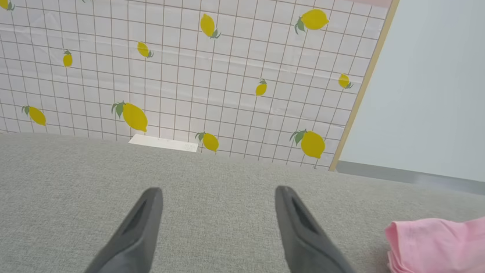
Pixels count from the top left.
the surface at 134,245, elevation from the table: 13 centimetres.
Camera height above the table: 19 centimetres.
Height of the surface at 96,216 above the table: 0 centimetres.
